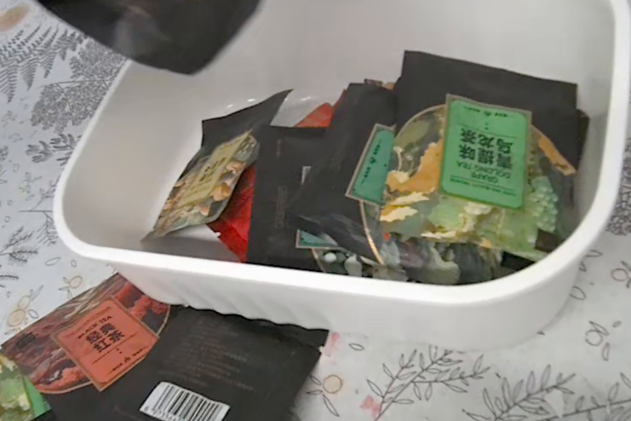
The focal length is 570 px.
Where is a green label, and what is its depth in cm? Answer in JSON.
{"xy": [484, 151], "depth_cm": 24.5}
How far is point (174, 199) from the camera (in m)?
0.334
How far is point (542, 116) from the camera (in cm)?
25.4
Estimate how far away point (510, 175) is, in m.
0.239
